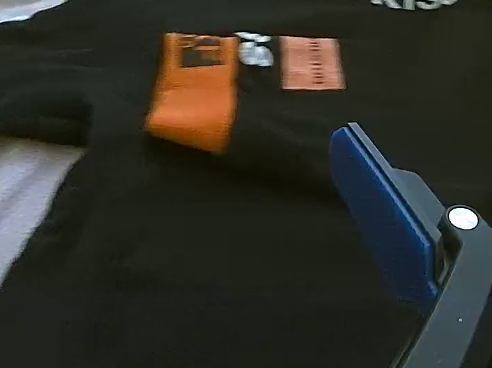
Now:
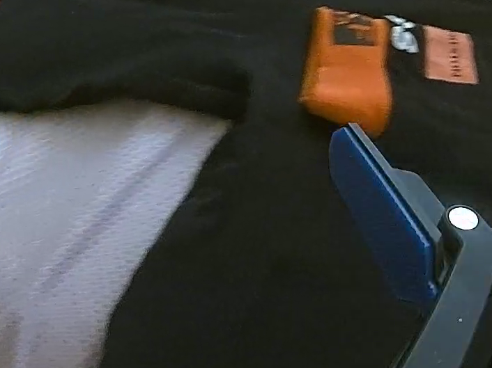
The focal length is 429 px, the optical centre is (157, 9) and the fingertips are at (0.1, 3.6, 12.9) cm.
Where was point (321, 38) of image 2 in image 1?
[168, 63]
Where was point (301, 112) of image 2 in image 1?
[145, 136]
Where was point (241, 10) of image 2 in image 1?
[96, 44]
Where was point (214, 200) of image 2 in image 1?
[64, 221]
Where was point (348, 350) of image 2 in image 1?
[199, 357]
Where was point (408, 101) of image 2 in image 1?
[256, 116]
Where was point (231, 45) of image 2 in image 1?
[83, 79]
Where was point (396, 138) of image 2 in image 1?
[239, 154]
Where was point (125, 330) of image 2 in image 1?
out of view
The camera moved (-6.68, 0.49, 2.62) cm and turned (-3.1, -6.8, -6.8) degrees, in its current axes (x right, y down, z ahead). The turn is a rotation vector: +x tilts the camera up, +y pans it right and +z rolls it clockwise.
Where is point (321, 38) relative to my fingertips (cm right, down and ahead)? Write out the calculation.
Same point in image 1: (168, 63)
Lens distortion: too large to triangulate
Depth by eye: about 26.4 cm
Right of the camera: about 10.7 cm
Down from the camera: about 1.9 cm
Offset = (right, down, depth) - fingertips = (10.7, 1.9, 26.4) - (0.1, 3.6, 12.9) = (10.6, -1.7, 13.5) cm
Would closing now pinch that exact spot? no
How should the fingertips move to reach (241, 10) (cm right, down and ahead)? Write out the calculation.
Same point in image 1: (96, 44)
Lens distortion: small
Without the rotation = (96, 44) rotated by (3.1, 6.8, 6.8) degrees = (145, 16)
Parallax in x = 145 - 241 = -96 px
Pixels from centre = 145 - 157 = -12 px
Depth = (focal length * move right - pixels from centre * move ahead) / parallax = (429 * (-6.68) - (-12) * 2.62) / (-96) = (-2865.72 - (-31.44)) / (-96) = -2834.28 / (-96) = 29.5 cm
Right of the camera = (x - centre x) * depth / focal length = (241 - 157) * 29.5 / 429 = 5.8 cm
Down from the camera = (y - centre y) * depth / focal length = (10 - 9) * 29.5 / 429 = 0.1 cm
Offset = (right, down, depth) - fingertips = (5.8, 0.1, 29.5) - (0.1, 3.6, 12.9) = (5.7, -3.5, 16.6) cm
Would closing now pinch that exact spot? no
